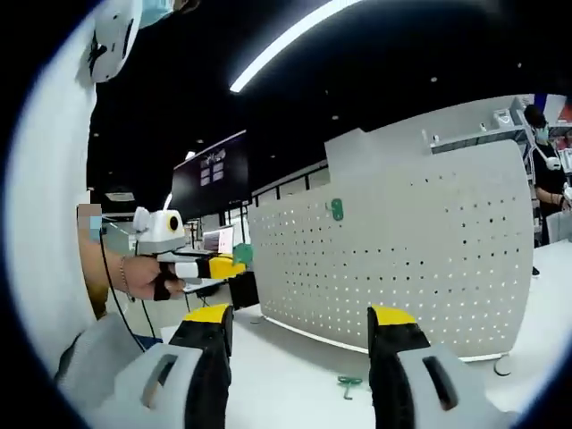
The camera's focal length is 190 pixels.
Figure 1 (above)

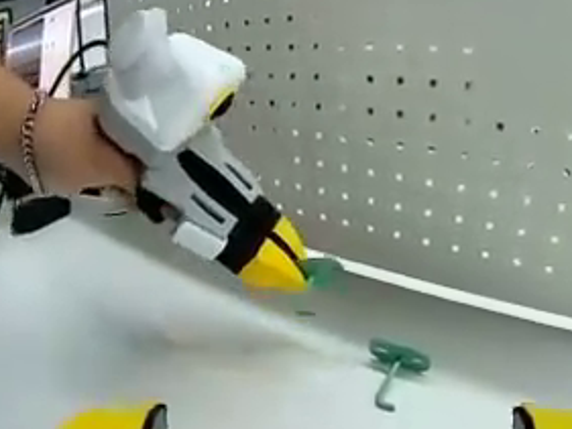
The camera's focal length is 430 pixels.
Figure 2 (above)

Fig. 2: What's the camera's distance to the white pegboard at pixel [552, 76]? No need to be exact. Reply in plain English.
I'd say 0.23m.
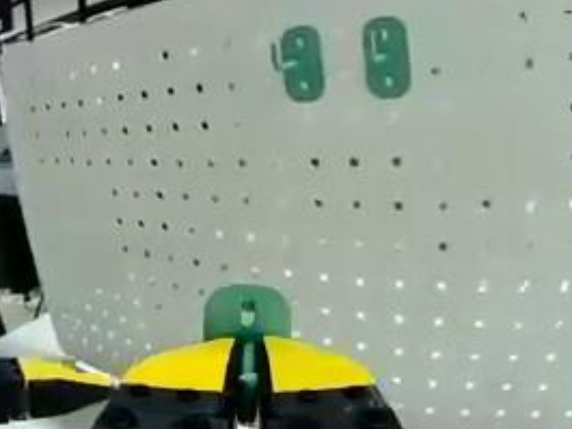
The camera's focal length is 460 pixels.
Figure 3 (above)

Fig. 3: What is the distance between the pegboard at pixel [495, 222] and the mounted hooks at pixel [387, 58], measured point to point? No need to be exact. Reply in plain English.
I'd say 0.11m.
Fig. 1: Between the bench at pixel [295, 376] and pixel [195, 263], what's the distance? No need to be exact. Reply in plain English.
I get 0.28m.
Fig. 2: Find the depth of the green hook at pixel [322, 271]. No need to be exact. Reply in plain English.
Looks like 0.29m.
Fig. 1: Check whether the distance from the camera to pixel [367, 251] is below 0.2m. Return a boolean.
false
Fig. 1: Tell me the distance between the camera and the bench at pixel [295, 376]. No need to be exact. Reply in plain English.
Roughly 0.27m from the viewpoint.
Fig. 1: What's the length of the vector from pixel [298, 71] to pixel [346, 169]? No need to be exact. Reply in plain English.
Roughly 1.67m in a straight line.
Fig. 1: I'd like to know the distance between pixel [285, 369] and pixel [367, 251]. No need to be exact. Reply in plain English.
Close to 0.29m.
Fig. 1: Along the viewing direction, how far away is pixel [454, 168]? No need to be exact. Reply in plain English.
Roughly 0.21m from the viewpoint.
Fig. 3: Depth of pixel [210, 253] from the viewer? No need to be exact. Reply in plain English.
The depth is 0.34m.
